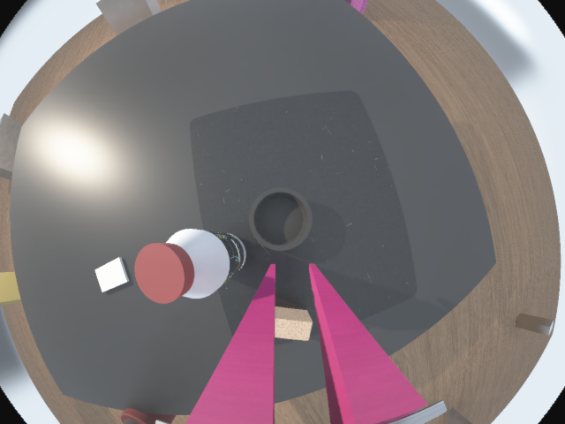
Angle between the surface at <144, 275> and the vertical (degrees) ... 90°
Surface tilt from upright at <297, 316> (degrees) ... 1°
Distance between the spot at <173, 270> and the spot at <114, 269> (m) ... 0.23 meters
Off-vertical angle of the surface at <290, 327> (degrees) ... 90°
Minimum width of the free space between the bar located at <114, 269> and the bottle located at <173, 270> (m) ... 0.13 meters
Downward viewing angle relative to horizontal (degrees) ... 82°
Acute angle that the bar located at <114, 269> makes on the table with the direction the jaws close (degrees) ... 24°
